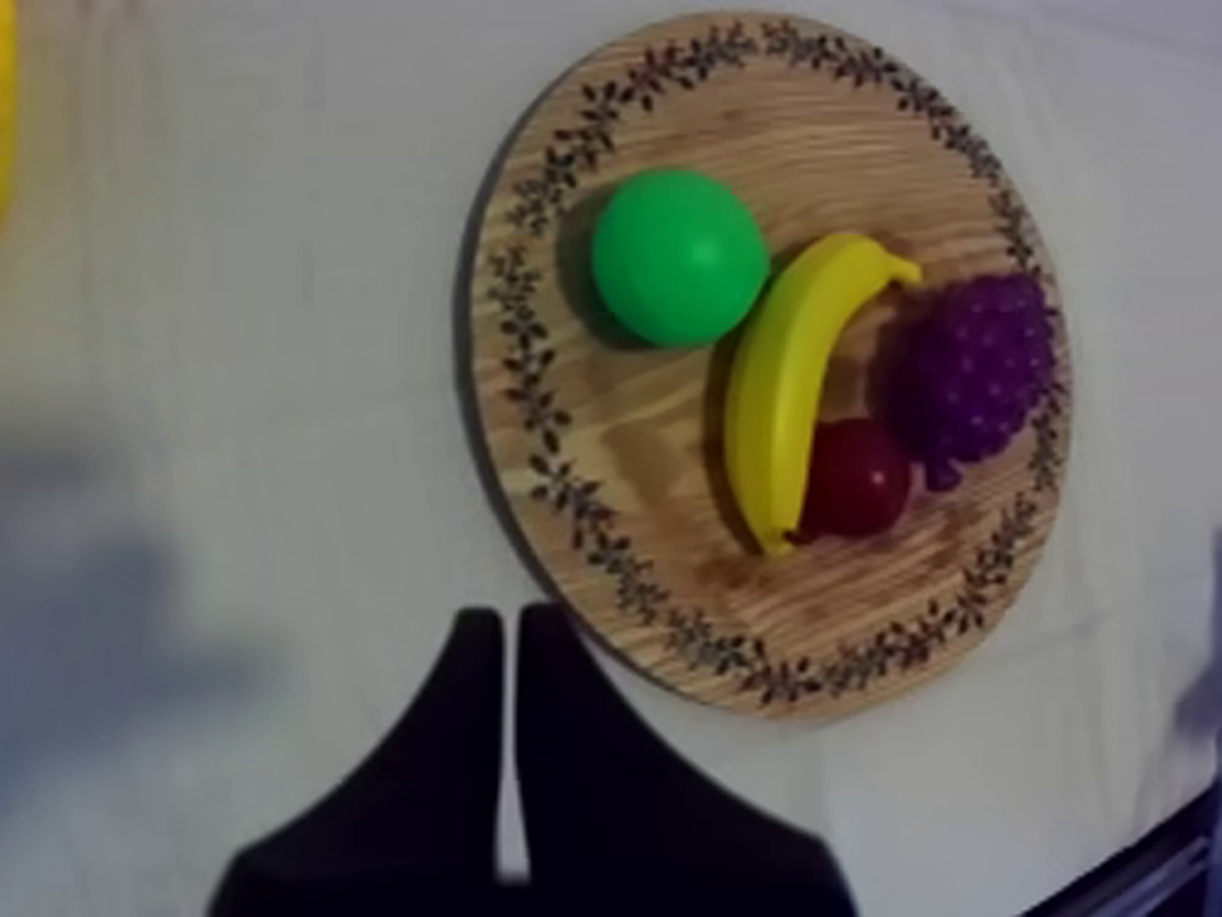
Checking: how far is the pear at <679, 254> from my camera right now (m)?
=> 0.338 m from the camera.
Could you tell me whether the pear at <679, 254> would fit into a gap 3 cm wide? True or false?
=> False
